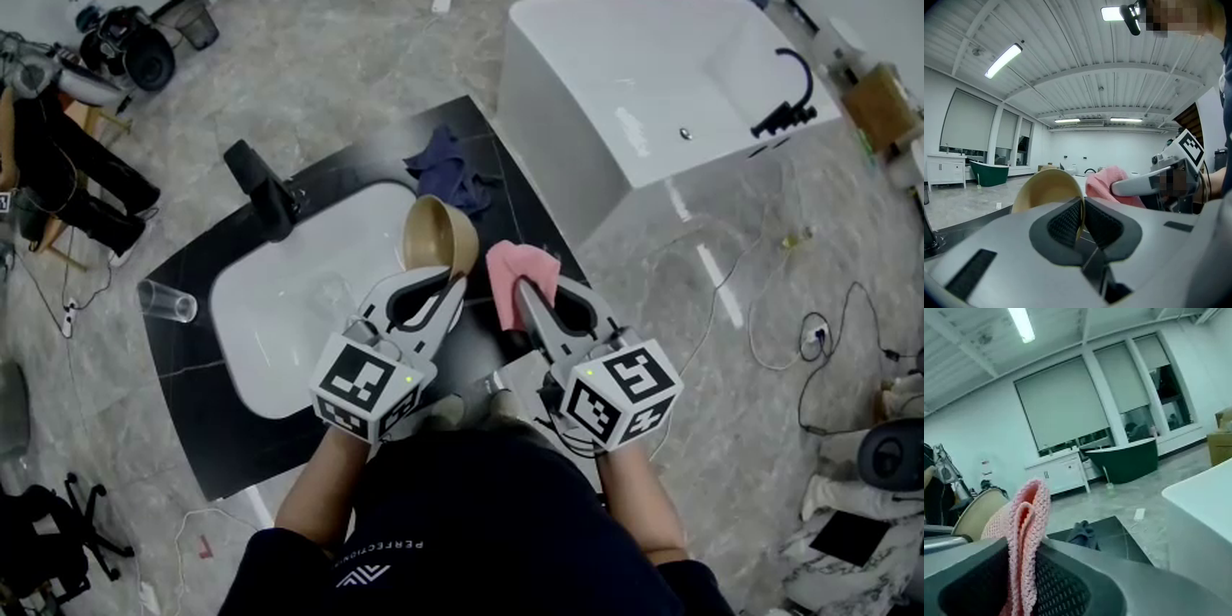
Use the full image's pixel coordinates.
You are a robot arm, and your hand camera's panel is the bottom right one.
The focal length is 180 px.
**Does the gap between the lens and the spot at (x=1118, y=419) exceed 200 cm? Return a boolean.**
true

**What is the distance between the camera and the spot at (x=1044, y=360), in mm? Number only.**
3342

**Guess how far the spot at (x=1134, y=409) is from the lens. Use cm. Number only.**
372.2

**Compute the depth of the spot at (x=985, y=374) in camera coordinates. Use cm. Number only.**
300.4

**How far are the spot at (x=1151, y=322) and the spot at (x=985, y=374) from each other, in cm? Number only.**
370.1

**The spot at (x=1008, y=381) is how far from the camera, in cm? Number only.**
329.1

